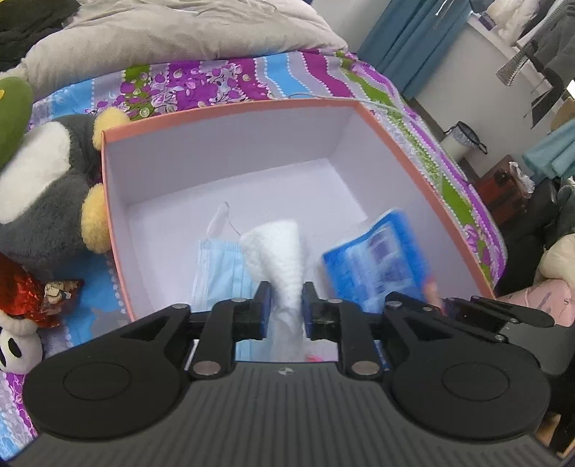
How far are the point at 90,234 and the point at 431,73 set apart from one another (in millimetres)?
2281

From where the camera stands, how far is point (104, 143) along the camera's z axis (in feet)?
0.600

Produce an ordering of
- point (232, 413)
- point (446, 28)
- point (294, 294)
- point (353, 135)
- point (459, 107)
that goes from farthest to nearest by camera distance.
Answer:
1. point (459, 107)
2. point (446, 28)
3. point (353, 135)
4. point (294, 294)
5. point (232, 413)

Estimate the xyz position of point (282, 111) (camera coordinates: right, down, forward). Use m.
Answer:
(-0.005, -0.127, 0.280)

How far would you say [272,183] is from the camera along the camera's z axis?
1.163ft

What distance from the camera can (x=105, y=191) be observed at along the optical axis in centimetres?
15.9

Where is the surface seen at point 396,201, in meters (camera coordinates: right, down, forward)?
(0.137, -0.032, 0.317)

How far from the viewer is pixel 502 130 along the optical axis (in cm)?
139.3

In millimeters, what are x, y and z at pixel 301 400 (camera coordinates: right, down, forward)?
(3, 37, 48)

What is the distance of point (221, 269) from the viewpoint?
25.7cm

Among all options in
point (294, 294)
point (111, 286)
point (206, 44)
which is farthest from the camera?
point (206, 44)

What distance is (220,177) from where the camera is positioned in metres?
0.327

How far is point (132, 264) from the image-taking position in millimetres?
201

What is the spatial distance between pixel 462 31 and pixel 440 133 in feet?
2.912

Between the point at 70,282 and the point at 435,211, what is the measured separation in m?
0.401

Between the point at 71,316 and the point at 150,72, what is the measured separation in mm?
396

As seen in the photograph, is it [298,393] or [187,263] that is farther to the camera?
[187,263]

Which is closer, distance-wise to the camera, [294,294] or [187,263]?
[294,294]

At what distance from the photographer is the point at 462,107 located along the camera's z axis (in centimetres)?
159.0

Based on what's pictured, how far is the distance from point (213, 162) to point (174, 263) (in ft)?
0.397

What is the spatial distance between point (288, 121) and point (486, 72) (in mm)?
2005

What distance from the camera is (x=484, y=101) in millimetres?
1416

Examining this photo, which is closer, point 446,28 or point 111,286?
point 111,286
